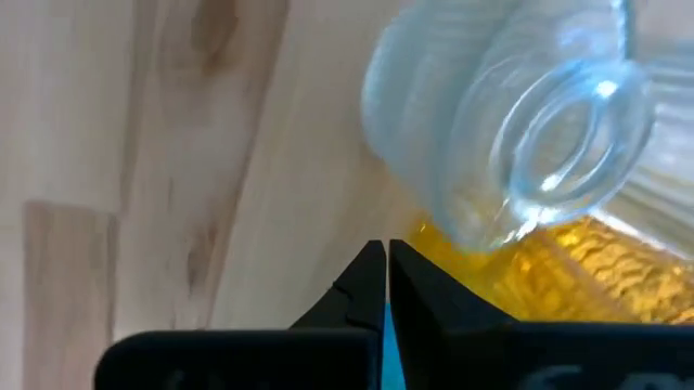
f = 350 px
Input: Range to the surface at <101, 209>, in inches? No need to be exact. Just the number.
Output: 7
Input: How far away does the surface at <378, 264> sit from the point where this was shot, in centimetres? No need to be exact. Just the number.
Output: 9
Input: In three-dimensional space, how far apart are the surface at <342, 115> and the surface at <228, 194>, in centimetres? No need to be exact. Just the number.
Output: 7
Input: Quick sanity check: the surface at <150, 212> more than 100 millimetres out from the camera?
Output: Yes.
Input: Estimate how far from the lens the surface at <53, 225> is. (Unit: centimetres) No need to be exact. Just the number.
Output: 17
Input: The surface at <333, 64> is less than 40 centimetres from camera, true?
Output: Yes.
